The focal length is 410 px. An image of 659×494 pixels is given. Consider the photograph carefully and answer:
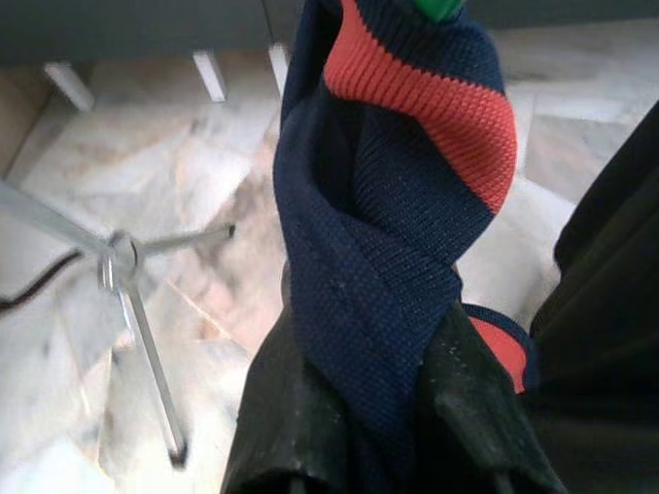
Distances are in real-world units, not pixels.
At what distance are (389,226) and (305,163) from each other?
0.058ft

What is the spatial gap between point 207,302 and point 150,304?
0.118 meters

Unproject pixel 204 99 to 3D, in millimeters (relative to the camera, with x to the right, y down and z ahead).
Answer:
(-328, -399, 1070)

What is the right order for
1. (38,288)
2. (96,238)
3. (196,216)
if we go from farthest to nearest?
(196,216) > (38,288) > (96,238)

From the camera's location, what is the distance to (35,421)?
74.3 cm

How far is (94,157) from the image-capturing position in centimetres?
102.2

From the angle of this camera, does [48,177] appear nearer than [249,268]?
No

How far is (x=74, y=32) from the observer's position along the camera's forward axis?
2.774ft

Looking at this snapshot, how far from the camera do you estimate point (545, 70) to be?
1001 mm

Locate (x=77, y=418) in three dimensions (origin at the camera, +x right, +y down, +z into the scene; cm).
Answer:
(-45.1, 29.7, 73.3)

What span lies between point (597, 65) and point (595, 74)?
3.4cm

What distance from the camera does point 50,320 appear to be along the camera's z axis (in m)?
0.830

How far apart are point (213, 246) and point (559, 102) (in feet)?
2.795

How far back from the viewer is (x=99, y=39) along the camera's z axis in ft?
2.799

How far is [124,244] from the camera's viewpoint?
1.795 ft

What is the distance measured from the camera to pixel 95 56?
878mm

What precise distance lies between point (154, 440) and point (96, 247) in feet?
1.257

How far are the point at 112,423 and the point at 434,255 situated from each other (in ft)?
2.711

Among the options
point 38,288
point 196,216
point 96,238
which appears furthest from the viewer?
point 196,216

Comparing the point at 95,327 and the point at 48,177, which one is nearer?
the point at 95,327

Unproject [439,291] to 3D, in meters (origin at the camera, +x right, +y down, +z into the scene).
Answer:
(0.016, 0.006, 0.061)

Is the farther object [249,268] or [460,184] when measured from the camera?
[249,268]

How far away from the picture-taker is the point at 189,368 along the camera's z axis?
2.450 feet
